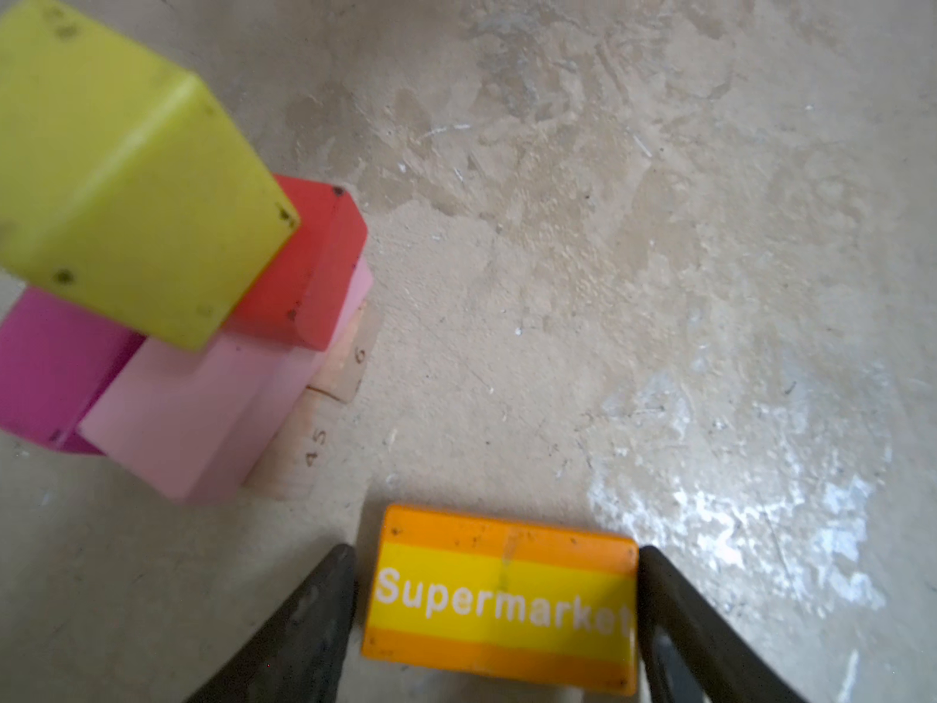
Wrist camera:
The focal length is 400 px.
Measuring horizontal pixel position from the image's left edge, is the orange block at (x=504, y=599) farther from that edge than the red block at (x=289, y=306)? Format: JSON
Answer: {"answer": "yes"}
Suppose a haze effect is added that grows stronger toward the top of the picture; which of the pink block at (x=188, y=416) or the orange block at (x=504, y=599) looks hazier? Format: JSON
Answer: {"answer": "the pink block"}
Suppose the image is cut down the middle and the two halves trade places. Would the red block at (x=289, y=306) then sit in the left-hand half? Format: JSON
Answer: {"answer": "no"}
Adding atmospheric haze in post, where far objects fade toward gray, which of the pink block at (x=188, y=416) or the yellow-green block at (x=106, y=184) would keep more of its original color? Format: JSON
Answer: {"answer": "the yellow-green block"}
After a quarter turn clockwise of the image, which of the yellow-green block at (x=106, y=184) or the red block at (x=289, y=306) lies closer to the right edge? Format: JSON
Answer: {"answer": "the yellow-green block"}
Looking at this photo, which side of the orange block at (x=504, y=599) holds the pink block at (x=188, y=416), left or right? Format: JSON
Answer: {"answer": "left"}
